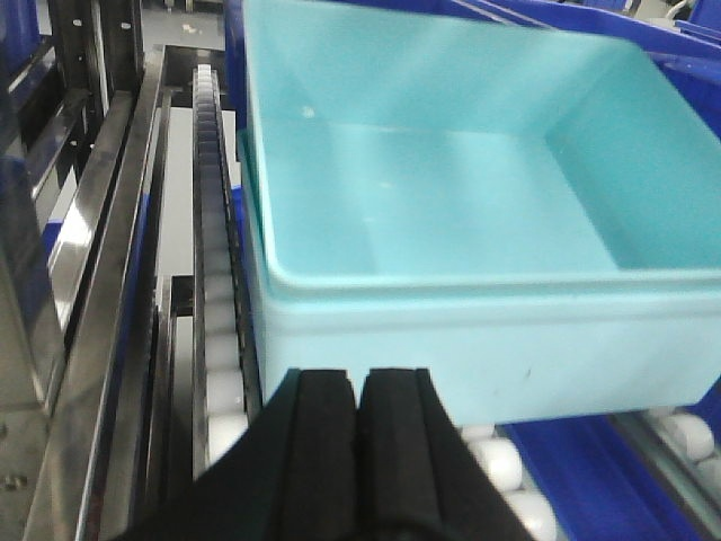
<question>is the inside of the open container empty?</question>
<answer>yes, there's nothing in it that i can see.</answer>
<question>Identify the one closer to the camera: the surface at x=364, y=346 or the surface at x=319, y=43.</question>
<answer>The surface at x=364, y=346</answer>
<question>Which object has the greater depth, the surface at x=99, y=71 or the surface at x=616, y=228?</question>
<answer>The surface at x=99, y=71</answer>
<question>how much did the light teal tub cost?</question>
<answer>can't tell from the photo.</answer>
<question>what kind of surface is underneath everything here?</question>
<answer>it looks like a metal-framed rack or conveyor with rows of white rollers.</answer>
